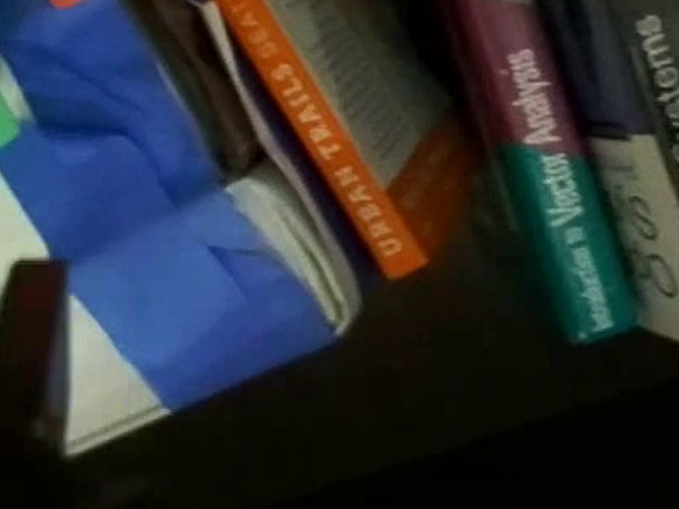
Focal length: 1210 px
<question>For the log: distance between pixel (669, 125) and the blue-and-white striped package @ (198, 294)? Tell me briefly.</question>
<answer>5.7 inches or so.</answer>
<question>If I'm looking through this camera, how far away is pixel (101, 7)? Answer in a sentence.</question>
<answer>It's about 12.9 inches away.</answer>
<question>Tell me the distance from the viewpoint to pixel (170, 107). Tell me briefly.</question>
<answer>13.2 inches.</answer>
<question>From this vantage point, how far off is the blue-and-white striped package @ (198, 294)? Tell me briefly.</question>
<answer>Roughly 14.1 inches from the viewpoint.</answer>
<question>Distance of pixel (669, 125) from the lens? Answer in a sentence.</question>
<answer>I'd estimate 14.1 inches.</answer>
